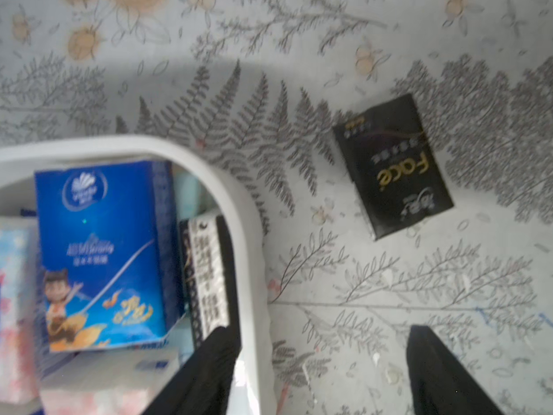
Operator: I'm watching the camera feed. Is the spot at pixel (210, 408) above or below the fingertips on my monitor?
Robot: Below
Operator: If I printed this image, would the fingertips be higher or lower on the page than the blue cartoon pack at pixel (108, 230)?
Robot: Lower
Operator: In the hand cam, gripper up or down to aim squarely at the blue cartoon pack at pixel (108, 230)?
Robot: Up
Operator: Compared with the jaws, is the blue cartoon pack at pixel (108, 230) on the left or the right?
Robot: Left
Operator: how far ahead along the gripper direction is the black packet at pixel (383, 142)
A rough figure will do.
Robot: ~3 inches
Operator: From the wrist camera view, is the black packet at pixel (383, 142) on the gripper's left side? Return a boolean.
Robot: False
